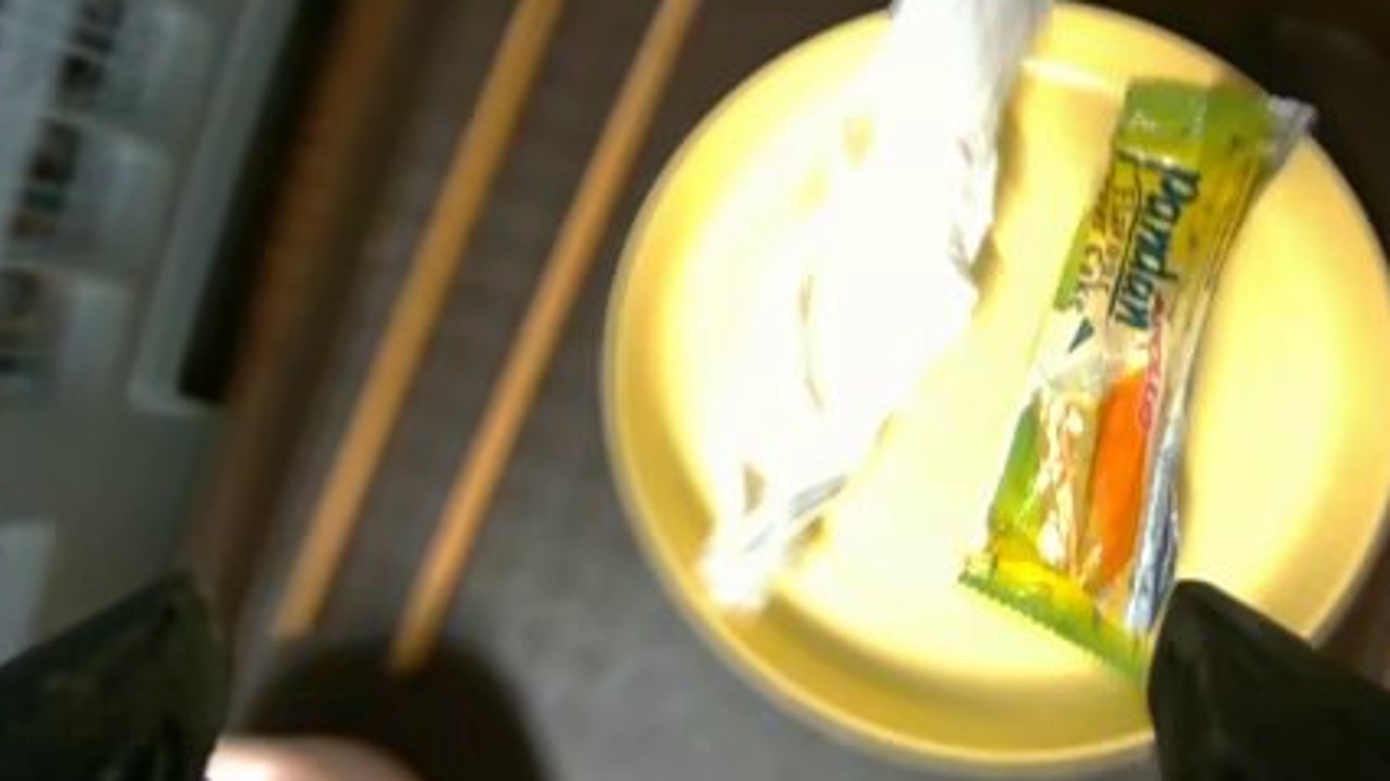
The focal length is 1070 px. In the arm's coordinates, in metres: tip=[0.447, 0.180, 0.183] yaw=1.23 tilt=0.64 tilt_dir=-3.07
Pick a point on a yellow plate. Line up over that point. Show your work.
Yellow plate: at (920, 668)
Where the gripper would land: (882, 523)
Offset right in the picture: about 0.008 m
Offset up in the picture: about -0.035 m
Picture right, in the arm's axes = (cos(yaw), sin(yaw)) = (cos(1.23), sin(1.23)) = (0.334, 0.942)
Picture up, in the arm's axes = (-sin(yaw), cos(yaw)) = (-0.942, 0.334)
Move = offset right * picture right + offset up * picture up = 0.008 * (0.334, 0.942) + (-0.035) * (-0.942, 0.334) = (0.036, -0.004) m
Target = tip + move = (0.447, 0.180) + (0.036, -0.004) = (0.483, 0.176) m
Distance to move = sqrt(0.036^2 + (-0.004)^2) = 0.036 m
Lined up before the move (within 0.02 m)? 0.036 >= 0.02, so no
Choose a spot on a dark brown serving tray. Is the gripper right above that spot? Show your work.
Dark brown serving tray: at (695, 779)
Where the gripper would land: (882, 523)
Offset right in the picture: about -0.051 m
Offset up in the picture: about -0.068 m
Picture right, in the arm's axes = (cos(yaw), sin(yaw)) = (cos(1.23), sin(1.23)) = (0.334, 0.942)
Picture up, in the arm's axes = (-sin(yaw), cos(yaw)) = (-0.942, 0.334)
Move = offset right * picture right + offset up * picture up = -0.051 * (0.334, 0.942) + (-0.068) * (-0.942, 0.334) = (0.047, -0.071) m
Target = tip + move = (0.447, 0.180) + (0.047, -0.071) = (0.494, 0.109) m
Distance to move = sqrt(0.047^2 + (-0.071)^2) = 0.085 m
Lined up (within 0.02 m)? 0.085 >= 0.02, so no
